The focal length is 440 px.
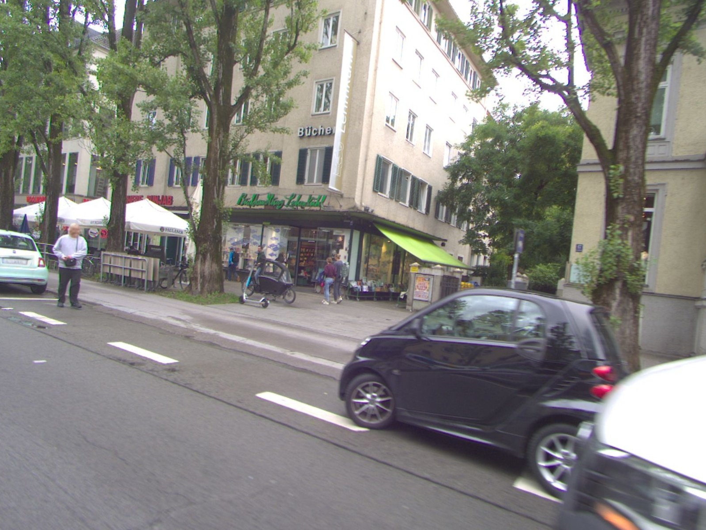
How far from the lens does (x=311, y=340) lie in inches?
349

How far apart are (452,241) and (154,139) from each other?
68.0 feet

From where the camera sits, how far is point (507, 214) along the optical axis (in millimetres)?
21953

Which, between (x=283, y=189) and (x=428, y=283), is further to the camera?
(x=283, y=189)

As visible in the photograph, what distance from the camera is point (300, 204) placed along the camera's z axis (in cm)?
1920

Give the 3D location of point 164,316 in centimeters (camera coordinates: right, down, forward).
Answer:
(-421, 112, 986)

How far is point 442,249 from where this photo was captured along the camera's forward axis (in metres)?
24.1

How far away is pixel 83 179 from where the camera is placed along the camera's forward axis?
3284cm

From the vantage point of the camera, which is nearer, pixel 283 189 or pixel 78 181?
pixel 283 189

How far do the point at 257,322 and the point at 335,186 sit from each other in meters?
9.61

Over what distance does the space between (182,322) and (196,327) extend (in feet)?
1.92

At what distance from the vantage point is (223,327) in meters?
9.19

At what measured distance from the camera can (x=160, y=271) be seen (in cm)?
1457

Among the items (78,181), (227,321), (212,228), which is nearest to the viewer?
(227,321)

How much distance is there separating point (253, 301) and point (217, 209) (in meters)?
3.11

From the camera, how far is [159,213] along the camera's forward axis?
20.1 meters

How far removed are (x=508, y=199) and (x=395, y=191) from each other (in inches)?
221

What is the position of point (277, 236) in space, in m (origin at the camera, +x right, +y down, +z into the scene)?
(-3.62, -1.34, 21.22)

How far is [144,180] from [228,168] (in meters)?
17.5

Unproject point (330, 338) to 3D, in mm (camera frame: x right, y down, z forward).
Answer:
(-476, 1526, 9297)

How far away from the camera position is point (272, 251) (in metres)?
21.3

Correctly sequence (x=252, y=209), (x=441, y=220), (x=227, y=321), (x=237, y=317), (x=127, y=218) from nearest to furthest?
(x=227, y=321)
(x=237, y=317)
(x=127, y=218)
(x=252, y=209)
(x=441, y=220)

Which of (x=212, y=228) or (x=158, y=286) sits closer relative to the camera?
(x=212, y=228)
